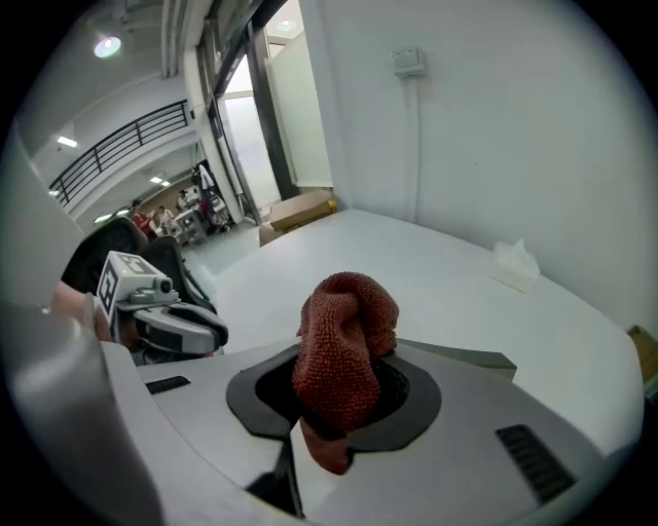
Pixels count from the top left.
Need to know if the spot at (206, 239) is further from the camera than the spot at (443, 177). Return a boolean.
True
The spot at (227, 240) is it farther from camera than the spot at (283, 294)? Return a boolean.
True
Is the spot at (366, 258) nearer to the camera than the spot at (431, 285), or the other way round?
The spot at (431, 285).
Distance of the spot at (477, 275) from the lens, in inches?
About 10.6 inches.
